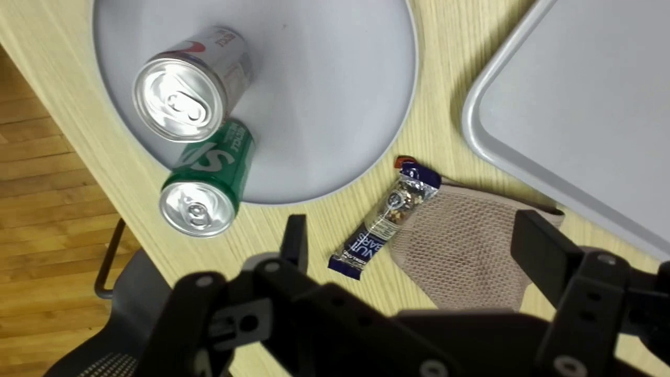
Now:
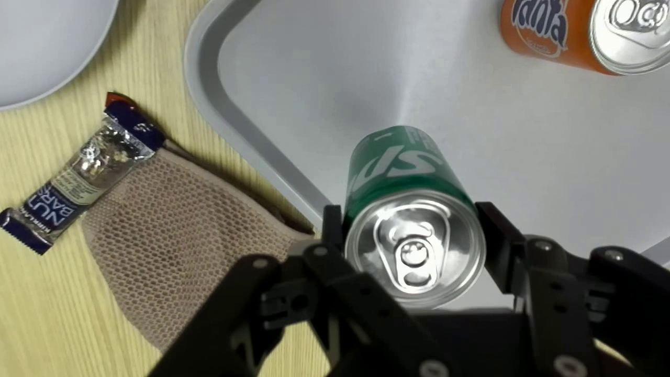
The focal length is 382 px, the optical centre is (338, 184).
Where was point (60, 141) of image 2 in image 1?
[360, 200]
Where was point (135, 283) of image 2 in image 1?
[442, 283]
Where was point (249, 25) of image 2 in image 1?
[503, 76]
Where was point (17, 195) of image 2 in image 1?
[331, 244]
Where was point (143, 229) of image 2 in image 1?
[434, 244]
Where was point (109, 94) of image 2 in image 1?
[397, 158]
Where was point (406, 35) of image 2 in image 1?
[635, 40]
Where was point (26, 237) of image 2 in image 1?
[346, 271]
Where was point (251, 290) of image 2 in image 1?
on the gripper
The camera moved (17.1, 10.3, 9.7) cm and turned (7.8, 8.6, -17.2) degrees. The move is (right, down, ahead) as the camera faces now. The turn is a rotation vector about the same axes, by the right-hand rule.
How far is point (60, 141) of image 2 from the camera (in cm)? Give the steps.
In image 1: (360, 200)
Lens distortion: small
Without the rotation = (360, 200) rotated by (-7.8, -8.6, 17.2) degrees = (289, 249)
Disparity in x = 289 - 60 = 229 px
Pixels from centre = 289 - 338 = -49 px
Depth = (focal length * move right - pixels from centre * move ahead) / disparity = (382 * 17.1 - (-49) * 9.7) / 229 = (6532.2 - (-475.3)) / 229 = 7007.5 / 229 = 30.6 cm
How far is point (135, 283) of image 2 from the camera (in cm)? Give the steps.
In image 1: (442, 283)
Lens distortion: small
Without the rotation = (442, 283) rotated by (-7.8, -8.6, 17.2) degrees = (344, 356)
Disparity in x = 344 - 135 = 209 px
Pixels from centre = 344 - 338 = 6 px
Depth = (focal length * move right - pixels from centre * move ahead) / disparity = (382 * 17.1 - 6 * 9.7) / 209 = (6532.2 - 58.2) / 209 = 6474 / 209 = 31.0 cm
